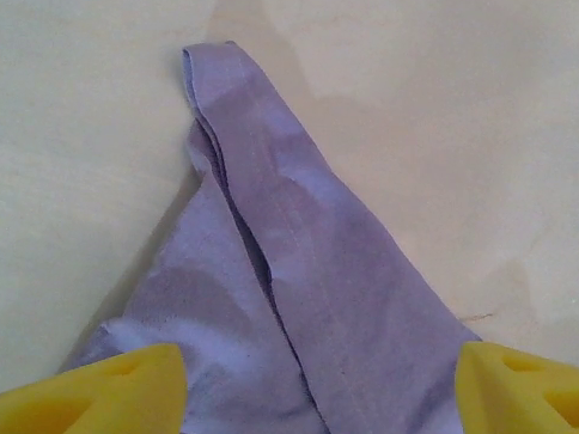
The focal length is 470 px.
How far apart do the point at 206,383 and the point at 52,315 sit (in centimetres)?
5.9

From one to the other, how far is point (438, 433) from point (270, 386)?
9.0 centimetres

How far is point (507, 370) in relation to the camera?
0.077 m

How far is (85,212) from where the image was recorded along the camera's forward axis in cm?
16.8

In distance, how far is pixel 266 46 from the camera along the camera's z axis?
0.656 ft

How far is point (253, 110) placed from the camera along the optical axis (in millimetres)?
191

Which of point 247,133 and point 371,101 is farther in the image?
point 371,101

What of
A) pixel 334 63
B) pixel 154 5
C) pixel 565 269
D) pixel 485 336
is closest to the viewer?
pixel 154 5

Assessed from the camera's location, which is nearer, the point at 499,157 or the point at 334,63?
the point at 334,63

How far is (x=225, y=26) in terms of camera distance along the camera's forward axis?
7.59 inches

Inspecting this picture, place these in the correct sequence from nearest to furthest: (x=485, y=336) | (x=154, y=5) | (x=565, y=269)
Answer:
(x=154, y=5) → (x=485, y=336) → (x=565, y=269)

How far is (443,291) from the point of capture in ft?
0.760

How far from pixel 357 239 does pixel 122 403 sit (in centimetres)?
15.2

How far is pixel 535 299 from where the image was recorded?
0.846ft

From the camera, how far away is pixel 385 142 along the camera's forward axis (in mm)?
223

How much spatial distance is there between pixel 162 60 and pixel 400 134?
0.115m

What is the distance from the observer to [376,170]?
22.0 cm

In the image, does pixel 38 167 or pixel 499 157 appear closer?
pixel 38 167

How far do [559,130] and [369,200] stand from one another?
149 millimetres

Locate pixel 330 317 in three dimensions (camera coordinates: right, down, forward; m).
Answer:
(0.018, 0.043, 0.204)

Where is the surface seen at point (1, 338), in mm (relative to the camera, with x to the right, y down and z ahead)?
(-92, 39, 156)

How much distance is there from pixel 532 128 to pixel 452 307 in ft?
0.395

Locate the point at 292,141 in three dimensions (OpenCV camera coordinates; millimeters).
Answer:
(1, -32, 201)
